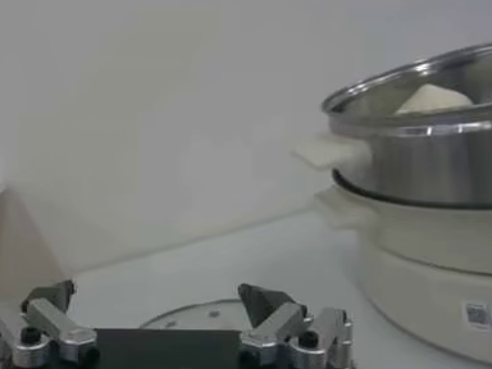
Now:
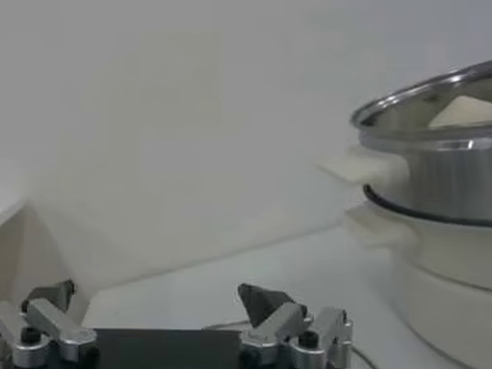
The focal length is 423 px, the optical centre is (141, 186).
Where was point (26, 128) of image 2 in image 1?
[6, 112]
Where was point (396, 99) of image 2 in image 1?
[365, 87]
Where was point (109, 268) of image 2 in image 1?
[90, 250]
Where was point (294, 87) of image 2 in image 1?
[271, 74]
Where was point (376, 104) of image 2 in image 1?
[346, 91]
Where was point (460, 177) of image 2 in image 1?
[418, 162]
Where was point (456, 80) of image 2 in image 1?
[422, 68]
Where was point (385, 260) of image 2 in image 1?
[354, 242]
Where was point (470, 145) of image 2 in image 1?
[429, 131]
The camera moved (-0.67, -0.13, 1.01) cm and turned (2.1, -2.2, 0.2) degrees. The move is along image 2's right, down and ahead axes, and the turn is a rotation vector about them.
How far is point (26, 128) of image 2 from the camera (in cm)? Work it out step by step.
In image 1: (6, 112)
Lens distortion: small
With the camera's turn undone = (6, 112) rotated by (-2.1, 2.2, -0.2) degrees = (24, 129)
Shift in x = 24 - 26 = -2 px, too small to triangulate
Estimated depth ≈ 71.0 cm
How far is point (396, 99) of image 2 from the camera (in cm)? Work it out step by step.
In image 1: (365, 87)
Lens distortion: small
With the camera's turn undone = (365, 87) rotated by (-2.1, 2.2, -0.2) degrees = (384, 100)
Shift in x = 384 - 396 = -12 px
Pixels from centre = 384 - 141 = 243 px
Depth = (focal length * move right - pixels from centre * move ahead) / shift = (423 * (-0.67) - 243 * 1.01) / (-12) = (-283.41 - 245.43) / (-12) = -528.84 / (-12) = 44.1 cm
